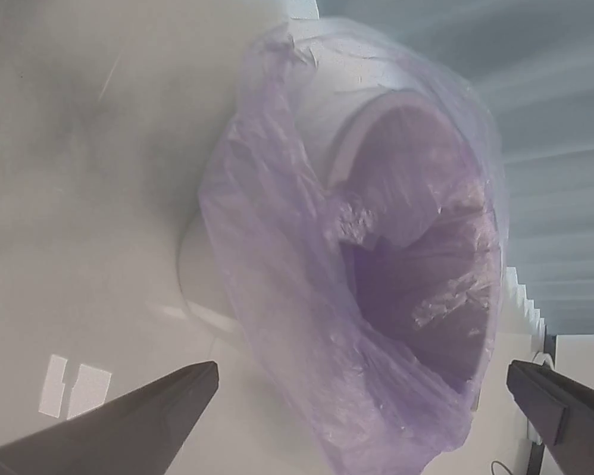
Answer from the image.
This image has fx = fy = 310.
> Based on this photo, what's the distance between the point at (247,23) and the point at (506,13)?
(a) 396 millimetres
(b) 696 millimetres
a
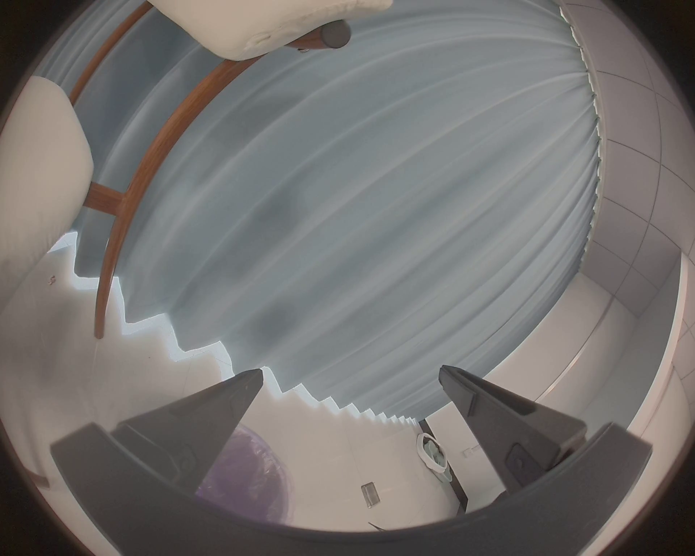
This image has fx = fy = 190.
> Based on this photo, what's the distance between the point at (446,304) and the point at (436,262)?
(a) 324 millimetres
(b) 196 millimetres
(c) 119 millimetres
b
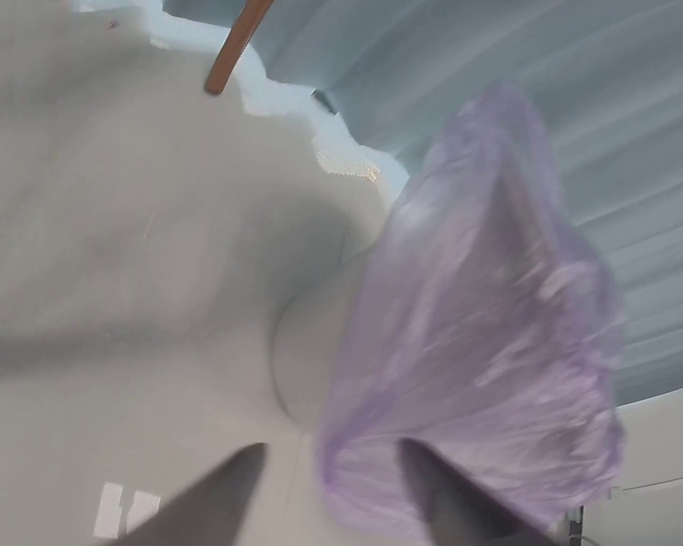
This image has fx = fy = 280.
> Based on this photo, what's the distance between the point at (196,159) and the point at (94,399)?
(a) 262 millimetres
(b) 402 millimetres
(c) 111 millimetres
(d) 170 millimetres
a
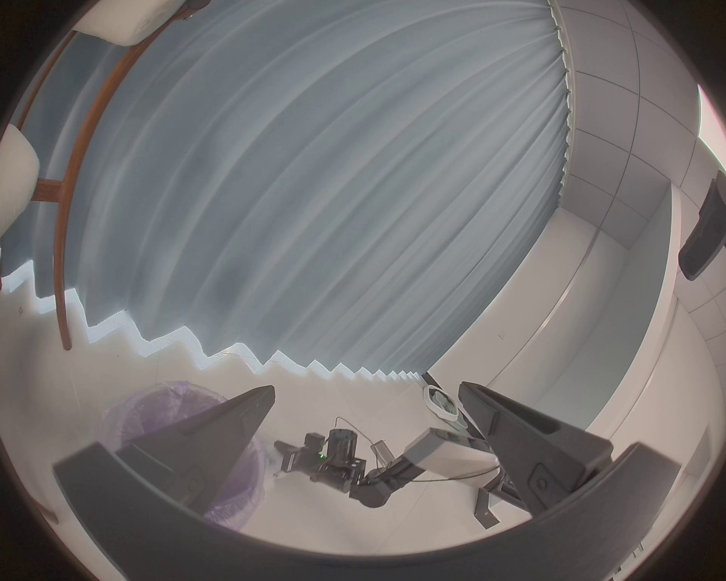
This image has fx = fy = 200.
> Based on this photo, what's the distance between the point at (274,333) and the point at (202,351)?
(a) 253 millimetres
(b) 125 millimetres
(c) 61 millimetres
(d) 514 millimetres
a
